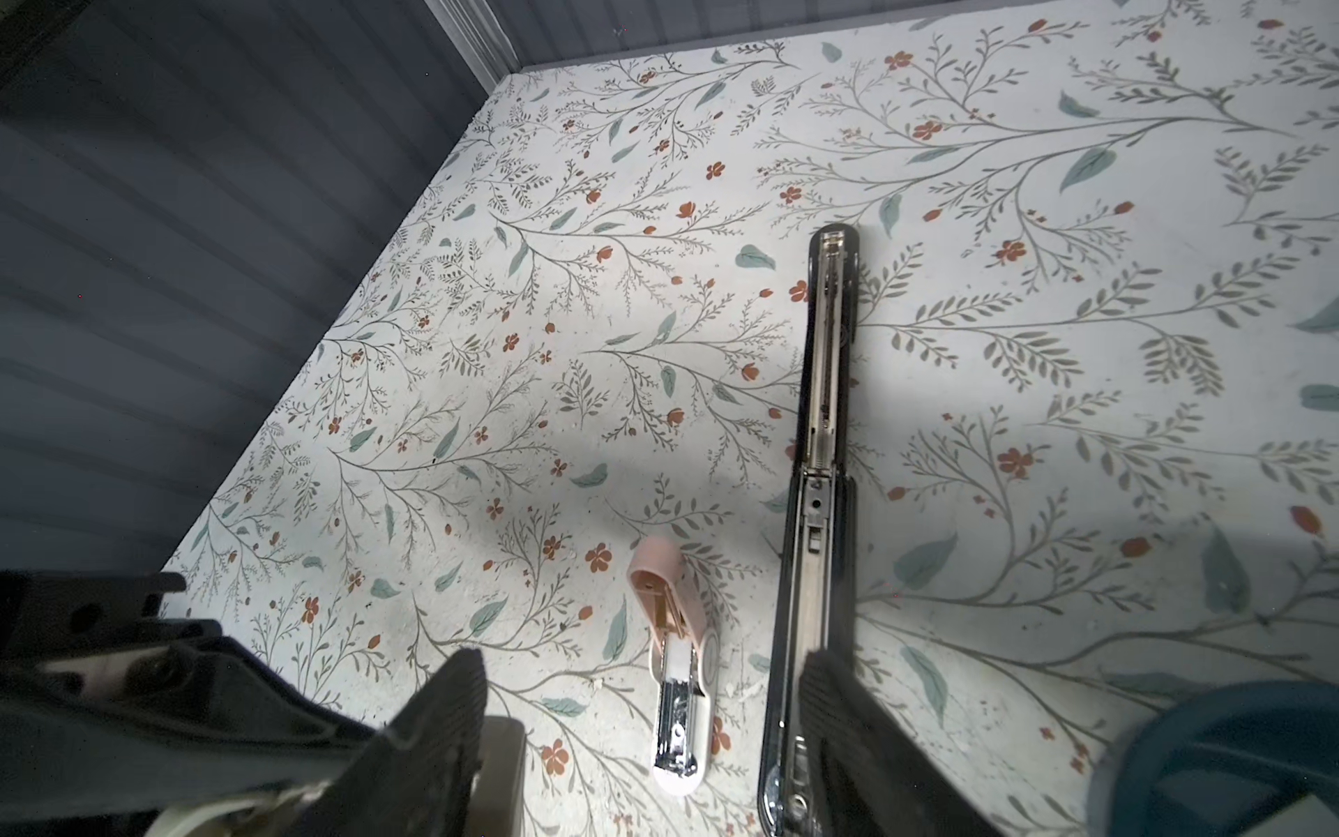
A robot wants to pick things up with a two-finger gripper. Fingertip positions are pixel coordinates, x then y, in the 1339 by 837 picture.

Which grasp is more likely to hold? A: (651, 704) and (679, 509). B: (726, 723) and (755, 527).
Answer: A

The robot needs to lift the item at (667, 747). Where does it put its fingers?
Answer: [[621, 601], [721, 624]]

